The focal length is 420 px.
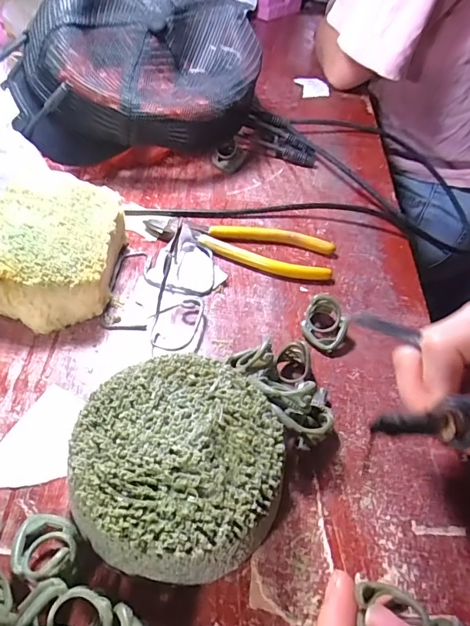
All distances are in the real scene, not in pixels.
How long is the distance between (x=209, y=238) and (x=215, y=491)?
21.6 centimetres

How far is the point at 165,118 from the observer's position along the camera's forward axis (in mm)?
359

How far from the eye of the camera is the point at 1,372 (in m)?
0.254

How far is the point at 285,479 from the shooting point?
23.1 centimetres

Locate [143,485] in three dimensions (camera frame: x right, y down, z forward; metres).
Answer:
(-0.041, 0.076, 0.179)

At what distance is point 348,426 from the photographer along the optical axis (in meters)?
0.258

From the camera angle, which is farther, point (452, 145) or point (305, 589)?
point (452, 145)

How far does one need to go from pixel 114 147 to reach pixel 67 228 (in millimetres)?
124

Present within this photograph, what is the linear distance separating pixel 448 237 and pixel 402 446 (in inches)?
20.49

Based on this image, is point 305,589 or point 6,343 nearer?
point 305,589

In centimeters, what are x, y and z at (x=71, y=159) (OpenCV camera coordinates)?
(-14.9, -14.0, 38.3)

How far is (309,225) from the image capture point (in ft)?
1.277

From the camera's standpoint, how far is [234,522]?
6.90 inches

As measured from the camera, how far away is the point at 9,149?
307mm

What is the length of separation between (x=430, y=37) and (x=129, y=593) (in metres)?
0.582

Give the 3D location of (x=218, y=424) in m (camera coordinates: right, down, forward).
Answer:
(-0.008, 0.054, 0.201)

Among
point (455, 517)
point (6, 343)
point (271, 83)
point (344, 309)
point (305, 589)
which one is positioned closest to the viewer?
point (305, 589)

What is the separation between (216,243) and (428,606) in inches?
10.47

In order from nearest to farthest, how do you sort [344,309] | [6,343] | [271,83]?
[6,343] < [344,309] < [271,83]

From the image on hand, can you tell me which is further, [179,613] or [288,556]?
[288,556]

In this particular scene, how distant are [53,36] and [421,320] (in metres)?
0.355

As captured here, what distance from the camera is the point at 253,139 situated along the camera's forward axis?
0.451 metres

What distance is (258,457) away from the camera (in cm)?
19.5
